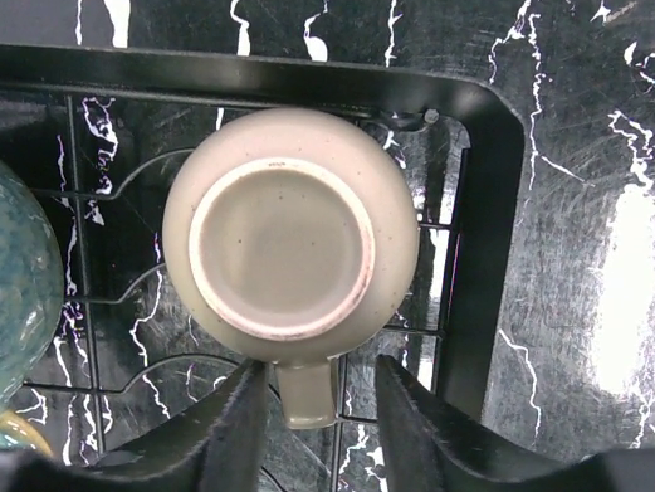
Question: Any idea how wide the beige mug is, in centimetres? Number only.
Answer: 6

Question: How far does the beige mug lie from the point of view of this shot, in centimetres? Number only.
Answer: 10

